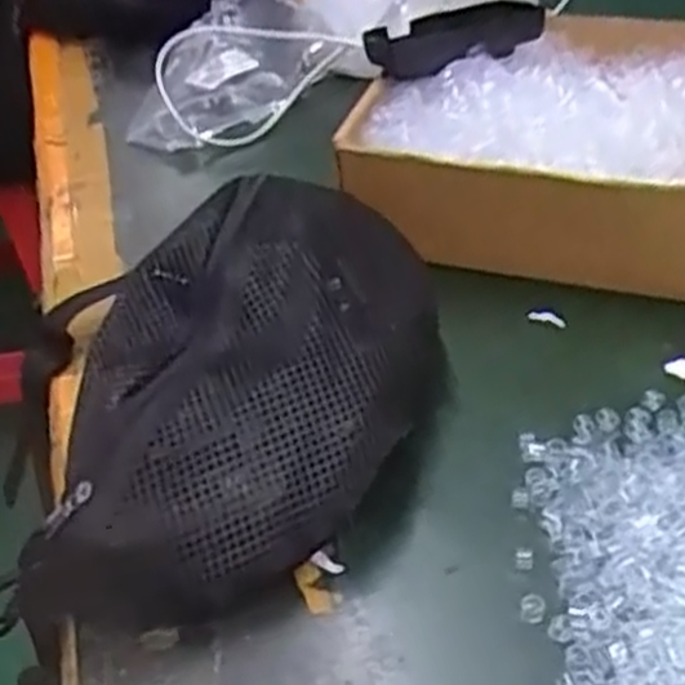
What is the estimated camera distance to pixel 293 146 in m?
0.75

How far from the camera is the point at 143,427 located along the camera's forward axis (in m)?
0.40

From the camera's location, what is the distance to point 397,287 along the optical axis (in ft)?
1.81

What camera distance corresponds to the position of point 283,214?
50.9 centimetres

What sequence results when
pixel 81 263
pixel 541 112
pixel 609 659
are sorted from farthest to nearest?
pixel 81 263
pixel 541 112
pixel 609 659

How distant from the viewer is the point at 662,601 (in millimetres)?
375

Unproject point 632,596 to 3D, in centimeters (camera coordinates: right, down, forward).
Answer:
(11.2, 9.8, 38.2)

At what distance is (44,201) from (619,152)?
1.227 ft

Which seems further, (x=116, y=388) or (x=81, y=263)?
(x=81, y=263)

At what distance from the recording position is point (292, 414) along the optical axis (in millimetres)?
413

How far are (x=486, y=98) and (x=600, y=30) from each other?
0.480 feet

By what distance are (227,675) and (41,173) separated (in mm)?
445

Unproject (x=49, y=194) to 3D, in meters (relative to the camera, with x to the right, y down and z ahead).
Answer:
(-0.197, -0.100, 0.671)

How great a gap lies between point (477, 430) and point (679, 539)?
115 millimetres

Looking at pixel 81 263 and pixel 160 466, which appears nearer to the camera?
pixel 160 466

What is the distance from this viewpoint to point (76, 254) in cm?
61.1

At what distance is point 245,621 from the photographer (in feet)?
1.31

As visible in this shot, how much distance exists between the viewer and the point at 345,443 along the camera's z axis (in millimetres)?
408

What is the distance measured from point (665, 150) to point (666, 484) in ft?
0.67

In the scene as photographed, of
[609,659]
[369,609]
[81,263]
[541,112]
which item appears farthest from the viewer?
[81,263]

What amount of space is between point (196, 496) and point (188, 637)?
6.0 cm

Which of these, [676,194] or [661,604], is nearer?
[661,604]

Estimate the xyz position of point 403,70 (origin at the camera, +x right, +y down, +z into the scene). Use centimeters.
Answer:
(3.6, -16.3, 61.0)
